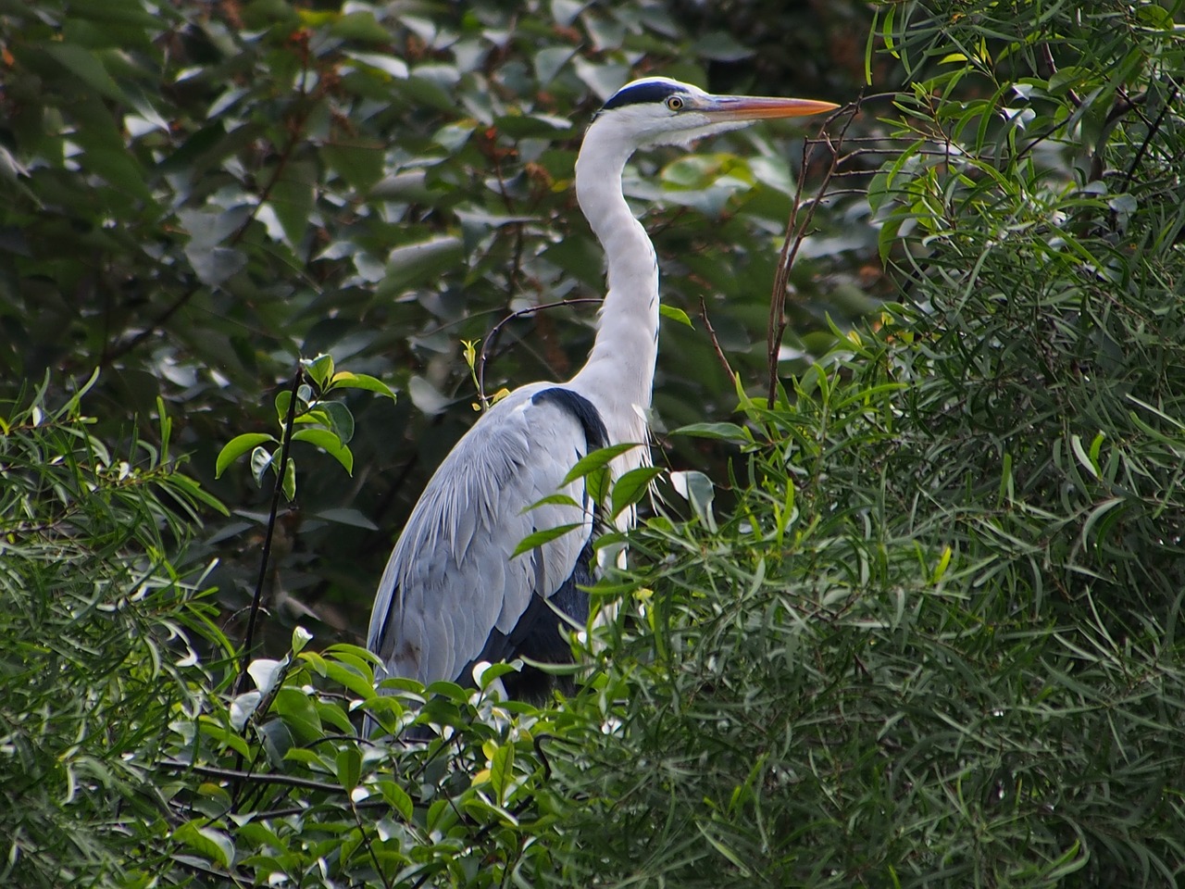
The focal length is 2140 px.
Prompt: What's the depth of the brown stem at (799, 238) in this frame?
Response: 176 cm.

